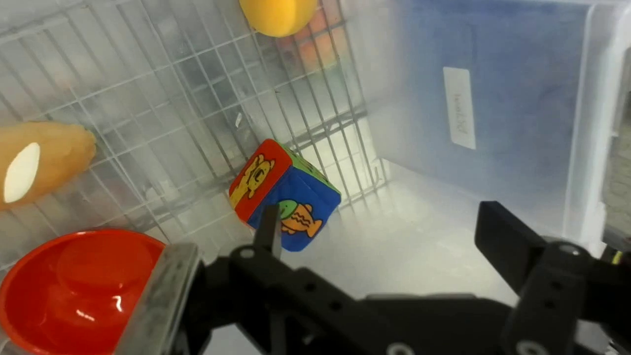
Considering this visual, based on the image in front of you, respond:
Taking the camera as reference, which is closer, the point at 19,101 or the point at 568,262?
the point at 568,262

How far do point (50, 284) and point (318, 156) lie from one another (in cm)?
30.8

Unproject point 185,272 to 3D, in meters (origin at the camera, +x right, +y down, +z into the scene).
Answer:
(-0.038, 0.027, 0.104)

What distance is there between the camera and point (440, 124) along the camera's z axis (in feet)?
1.134

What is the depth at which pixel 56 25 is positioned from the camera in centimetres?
29.4

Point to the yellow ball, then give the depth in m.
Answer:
[279,16], 0.293 m

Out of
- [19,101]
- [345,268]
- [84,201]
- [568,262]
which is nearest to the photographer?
[568,262]

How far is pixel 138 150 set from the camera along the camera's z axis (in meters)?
0.355

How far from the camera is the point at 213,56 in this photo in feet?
1.145

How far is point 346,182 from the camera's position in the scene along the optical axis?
0.469m

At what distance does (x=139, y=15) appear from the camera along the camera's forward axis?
0.314 metres

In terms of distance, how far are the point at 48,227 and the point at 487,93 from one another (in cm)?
41.8

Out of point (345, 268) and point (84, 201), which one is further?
point (345, 268)

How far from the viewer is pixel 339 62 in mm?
399

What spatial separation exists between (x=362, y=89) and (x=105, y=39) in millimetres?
260

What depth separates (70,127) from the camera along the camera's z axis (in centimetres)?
29.8

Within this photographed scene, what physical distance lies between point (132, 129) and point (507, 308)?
34.7cm

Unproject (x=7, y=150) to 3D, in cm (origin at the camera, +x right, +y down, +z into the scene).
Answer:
(-22.6, -2.1, 26.4)

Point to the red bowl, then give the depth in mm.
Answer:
(77, 293), 375 mm
